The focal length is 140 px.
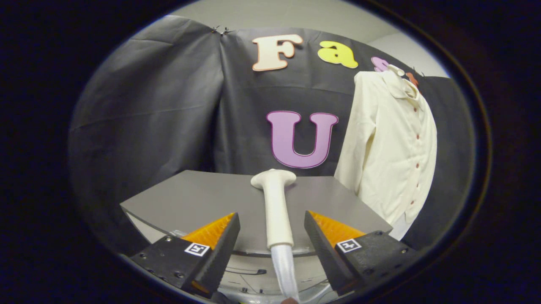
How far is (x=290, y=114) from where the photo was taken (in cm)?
57.5

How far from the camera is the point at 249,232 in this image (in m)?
0.168

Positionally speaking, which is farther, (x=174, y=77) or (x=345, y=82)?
(x=345, y=82)

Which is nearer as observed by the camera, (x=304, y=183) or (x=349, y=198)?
(x=349, y=198)

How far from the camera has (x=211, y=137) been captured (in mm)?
541

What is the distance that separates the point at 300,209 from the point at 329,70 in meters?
0.698

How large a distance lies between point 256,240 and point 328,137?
1.765 ft

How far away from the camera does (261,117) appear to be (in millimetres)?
600

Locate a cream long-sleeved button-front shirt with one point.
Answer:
(393, 143)

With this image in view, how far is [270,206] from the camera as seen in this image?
20.2 cm

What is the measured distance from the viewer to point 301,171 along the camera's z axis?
2.098 ft

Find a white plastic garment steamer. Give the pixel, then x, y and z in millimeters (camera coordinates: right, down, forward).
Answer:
(275, 206), at (2, 86, 199)

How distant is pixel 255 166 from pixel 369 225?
0.558 m

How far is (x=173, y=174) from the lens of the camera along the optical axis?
0.384 metres

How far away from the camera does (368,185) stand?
0.857ft

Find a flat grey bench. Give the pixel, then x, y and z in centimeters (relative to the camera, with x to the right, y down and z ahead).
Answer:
[190,198], at (-18.0, 10.2, 24.8)

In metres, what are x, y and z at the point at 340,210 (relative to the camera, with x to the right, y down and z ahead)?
(0.128, 0.116, 0.227)

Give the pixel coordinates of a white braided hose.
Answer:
(284, 270)

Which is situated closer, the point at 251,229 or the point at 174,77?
the point at 251,229

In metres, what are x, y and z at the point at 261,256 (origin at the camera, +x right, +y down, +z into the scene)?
(-0.015, 0.139, 0.126)
